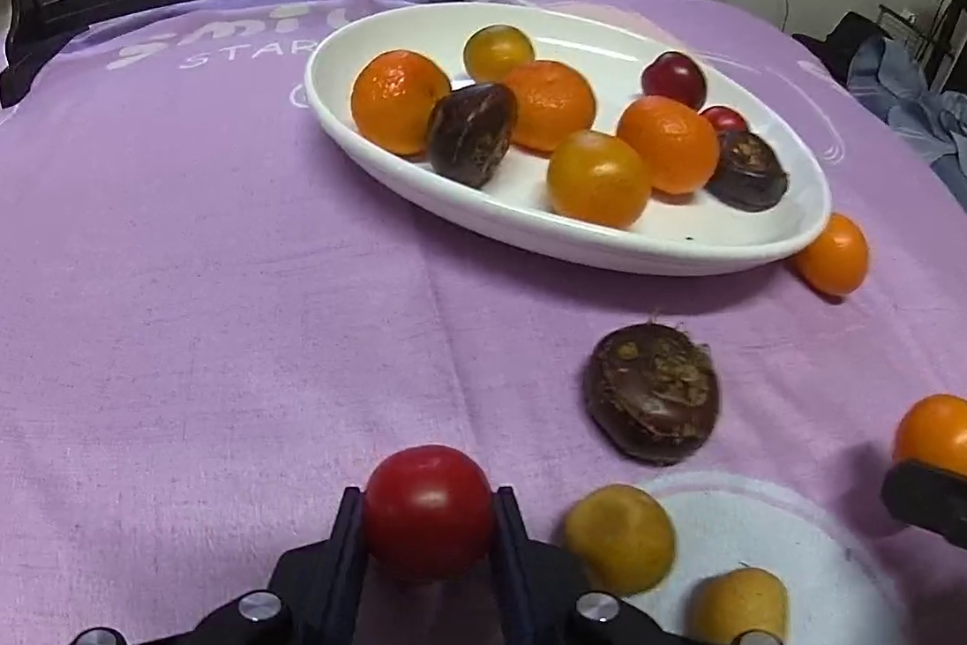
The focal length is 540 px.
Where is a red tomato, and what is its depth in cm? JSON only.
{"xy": [426, 498], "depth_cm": 10.5}
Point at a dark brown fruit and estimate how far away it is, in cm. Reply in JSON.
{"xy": [652, 386], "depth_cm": 13.5}
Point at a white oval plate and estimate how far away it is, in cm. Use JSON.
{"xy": [696, 227], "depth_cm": 20.2}
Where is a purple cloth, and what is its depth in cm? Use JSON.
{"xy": [98, 342], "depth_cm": 15.3}
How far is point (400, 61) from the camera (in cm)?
19.0
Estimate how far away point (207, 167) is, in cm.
21.0
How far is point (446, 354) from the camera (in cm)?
16.0
